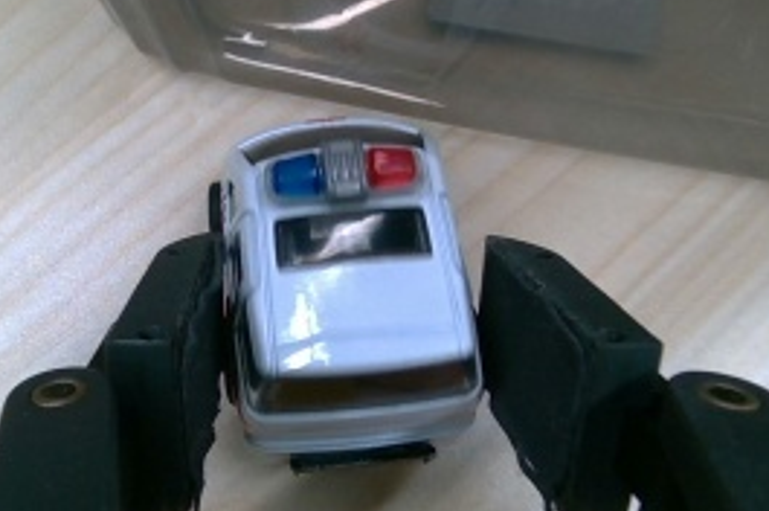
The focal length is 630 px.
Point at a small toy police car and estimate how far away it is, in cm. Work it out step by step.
Location: (346, 300)
Opposite edges: (328, 124), (364, 450)
Apparent span = √((364 − 328)² + (450 − 124)²) = 328 px
Actual span ≈ 4.8 cm
Depth = focal length × actual span / apparent span = 630 × 4.8 / 328 = 9.2 cm
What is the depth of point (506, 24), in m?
0.141
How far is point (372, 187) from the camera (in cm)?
9.1
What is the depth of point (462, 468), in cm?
11.4
